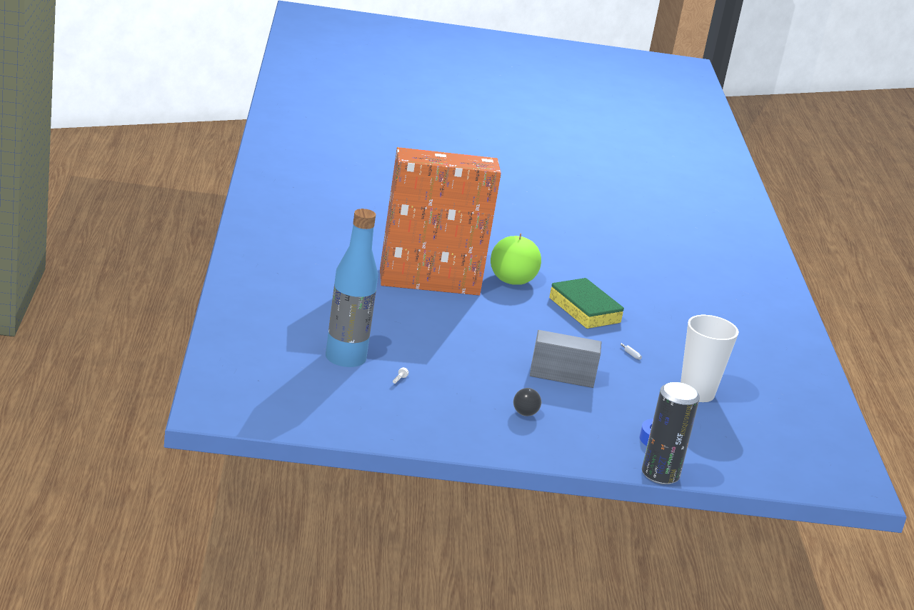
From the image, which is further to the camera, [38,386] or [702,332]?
[38,386]

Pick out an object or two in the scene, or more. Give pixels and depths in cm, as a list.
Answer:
- cup [707,353]: 244.8 cm
- bottle [353,296]: 238.0 cm

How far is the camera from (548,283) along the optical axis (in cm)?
277.0

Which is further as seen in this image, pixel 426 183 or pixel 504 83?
pixel 504 83

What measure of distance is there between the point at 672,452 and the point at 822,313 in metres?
2.221

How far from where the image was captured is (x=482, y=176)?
2.596 m

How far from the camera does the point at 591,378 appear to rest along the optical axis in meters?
2.476

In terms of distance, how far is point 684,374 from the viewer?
2491 mm

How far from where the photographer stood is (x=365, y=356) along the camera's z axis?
244.6cm

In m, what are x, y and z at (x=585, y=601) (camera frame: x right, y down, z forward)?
(0.239, 0.550, 3.137)

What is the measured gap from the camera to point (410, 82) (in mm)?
3503

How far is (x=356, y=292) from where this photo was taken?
237.8 centimetres

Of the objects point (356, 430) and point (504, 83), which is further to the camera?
point (504, 83)

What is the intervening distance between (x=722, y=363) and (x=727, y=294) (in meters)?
0.387

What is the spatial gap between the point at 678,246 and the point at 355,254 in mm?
809

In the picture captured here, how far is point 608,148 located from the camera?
333.6 centimetres

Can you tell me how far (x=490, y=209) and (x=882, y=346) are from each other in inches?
76.21

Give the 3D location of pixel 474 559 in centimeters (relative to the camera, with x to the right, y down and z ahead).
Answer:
(3.3, 48.2, 320.2)
